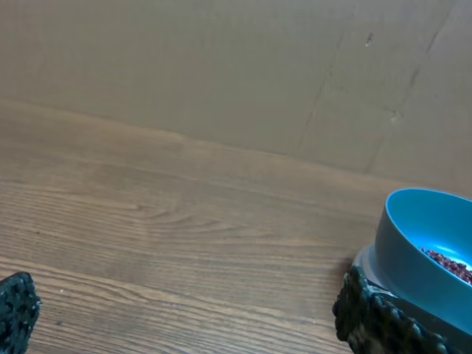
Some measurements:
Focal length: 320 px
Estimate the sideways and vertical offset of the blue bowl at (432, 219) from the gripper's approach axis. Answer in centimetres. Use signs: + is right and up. (26.8, -12.6)
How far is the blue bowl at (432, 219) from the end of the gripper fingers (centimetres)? 37.4
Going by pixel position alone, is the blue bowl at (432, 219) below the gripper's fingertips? no
